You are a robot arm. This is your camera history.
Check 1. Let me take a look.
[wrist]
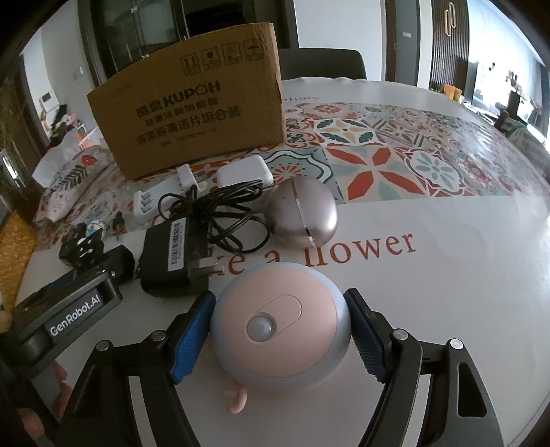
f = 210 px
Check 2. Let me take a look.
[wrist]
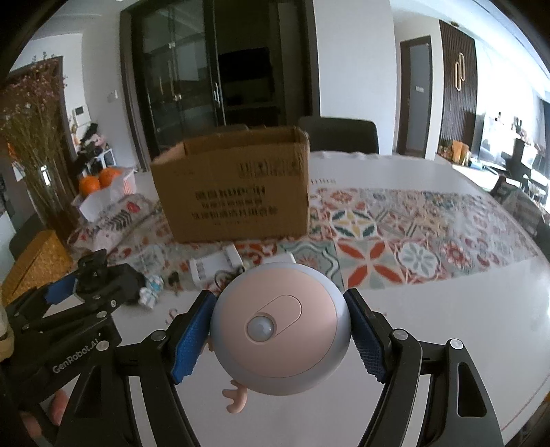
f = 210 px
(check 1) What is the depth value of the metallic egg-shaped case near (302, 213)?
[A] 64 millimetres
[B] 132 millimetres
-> [B] 132 millimetres
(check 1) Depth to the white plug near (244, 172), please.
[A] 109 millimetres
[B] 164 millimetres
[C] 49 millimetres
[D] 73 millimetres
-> [B] 164 millimetres
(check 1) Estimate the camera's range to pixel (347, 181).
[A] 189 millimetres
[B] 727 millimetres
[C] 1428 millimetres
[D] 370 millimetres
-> [A] 189 millimetres
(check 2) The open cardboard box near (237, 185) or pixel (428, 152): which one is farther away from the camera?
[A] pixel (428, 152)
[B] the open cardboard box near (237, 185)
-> [A] pixel (428, 152)
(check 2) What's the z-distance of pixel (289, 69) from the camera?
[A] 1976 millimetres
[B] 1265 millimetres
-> [B] 1265 millimetres
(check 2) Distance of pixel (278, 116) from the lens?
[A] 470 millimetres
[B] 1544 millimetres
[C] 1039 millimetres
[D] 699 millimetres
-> [B] 1544 millimetres
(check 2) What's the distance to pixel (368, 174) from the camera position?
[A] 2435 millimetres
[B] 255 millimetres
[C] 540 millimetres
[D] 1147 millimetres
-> [C] 540 millimetres
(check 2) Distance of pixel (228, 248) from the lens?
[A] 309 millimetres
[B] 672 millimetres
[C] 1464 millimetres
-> [A] 309 millimetres
